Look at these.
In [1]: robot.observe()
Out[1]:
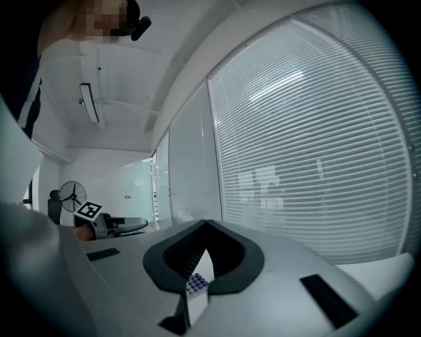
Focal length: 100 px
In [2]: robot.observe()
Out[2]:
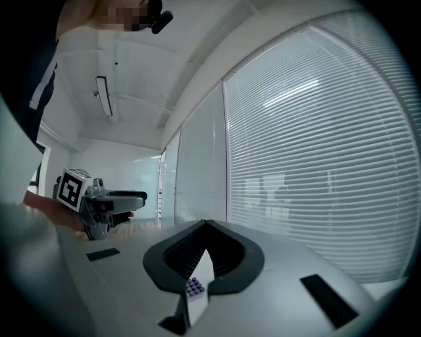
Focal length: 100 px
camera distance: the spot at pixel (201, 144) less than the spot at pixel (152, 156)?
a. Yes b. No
a

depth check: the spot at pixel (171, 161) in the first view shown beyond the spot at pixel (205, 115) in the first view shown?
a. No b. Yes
b

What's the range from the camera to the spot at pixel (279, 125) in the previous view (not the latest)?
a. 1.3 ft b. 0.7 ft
a

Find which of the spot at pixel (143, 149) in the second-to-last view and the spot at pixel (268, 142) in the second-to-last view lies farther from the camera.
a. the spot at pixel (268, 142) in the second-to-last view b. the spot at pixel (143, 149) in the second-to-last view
b

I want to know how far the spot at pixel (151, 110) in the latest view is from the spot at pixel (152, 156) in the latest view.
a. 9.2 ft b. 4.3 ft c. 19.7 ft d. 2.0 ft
b

